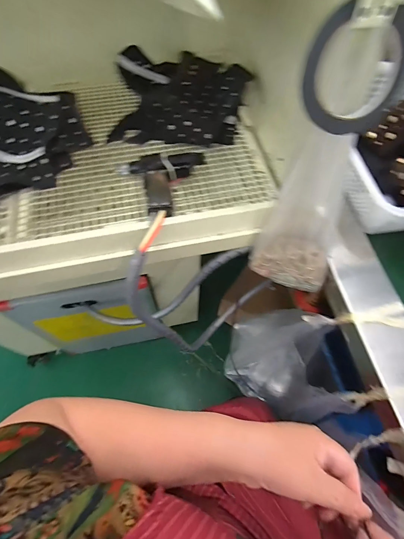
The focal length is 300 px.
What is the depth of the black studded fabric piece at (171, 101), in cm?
59.3
